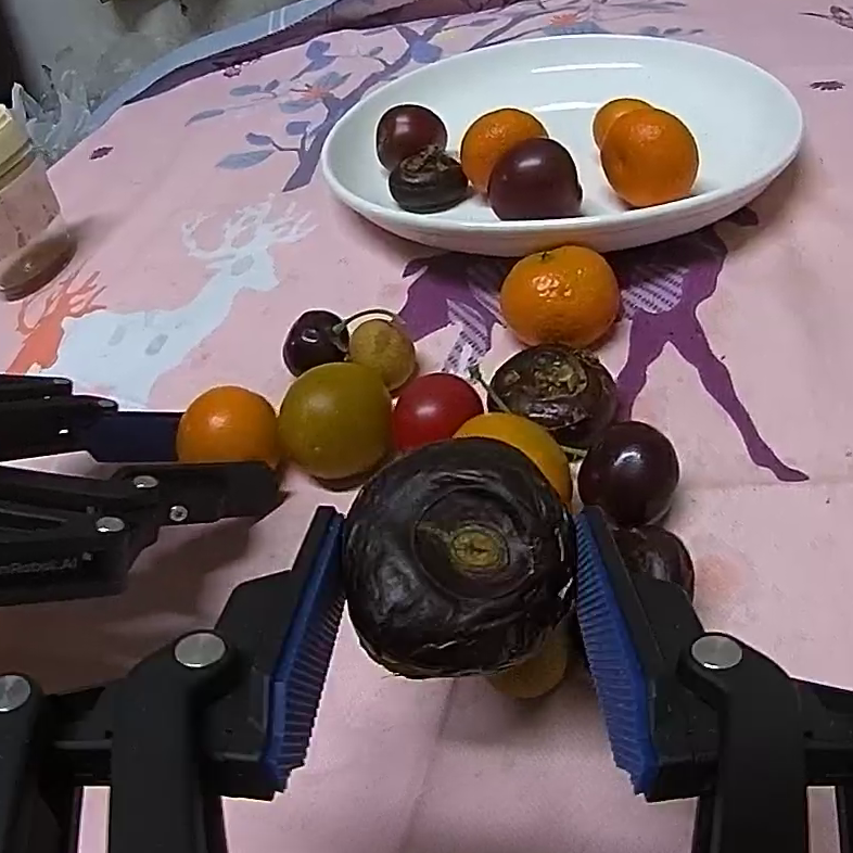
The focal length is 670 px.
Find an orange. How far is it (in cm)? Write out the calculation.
Position in the image: (556, 295)
Edges: (499, 296), (619, 296)
Span in the image = 619 - 499 = 120 px
Real span ≈ 4.3 cm
Depth = focal length * real span / span in the image = 670 * 4.3 / 120 = 24.0 cm
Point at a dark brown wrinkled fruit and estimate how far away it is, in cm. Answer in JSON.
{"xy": [459, 549], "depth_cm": 11.0}
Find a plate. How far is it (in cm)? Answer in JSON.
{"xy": [742, 118], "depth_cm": 33.6}
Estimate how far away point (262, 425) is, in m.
0.215
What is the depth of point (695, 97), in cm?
37.0
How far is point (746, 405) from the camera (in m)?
0.211
